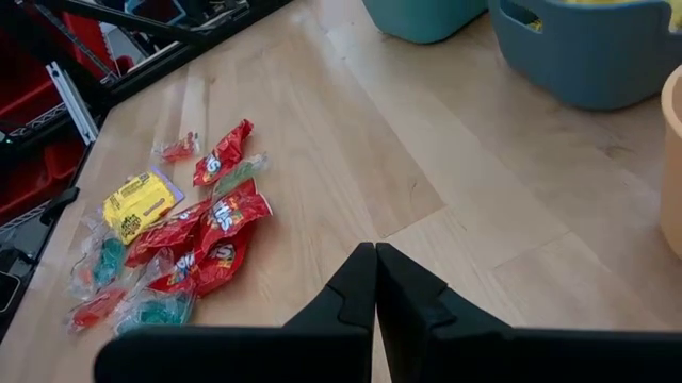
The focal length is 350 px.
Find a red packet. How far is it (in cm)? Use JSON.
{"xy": [216, 164], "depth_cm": 35.6}
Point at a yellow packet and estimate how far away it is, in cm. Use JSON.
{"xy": [147, 196], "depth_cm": 36.2}
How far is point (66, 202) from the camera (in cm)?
46.5
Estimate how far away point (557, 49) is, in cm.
20.2
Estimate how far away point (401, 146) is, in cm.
27.7
